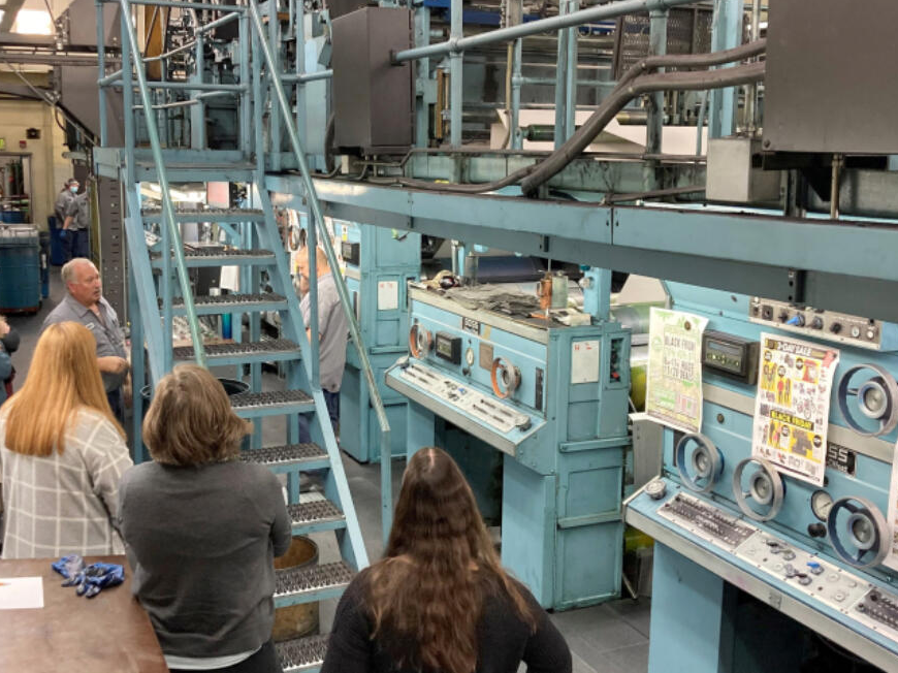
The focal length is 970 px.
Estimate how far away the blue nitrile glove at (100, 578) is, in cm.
316.8
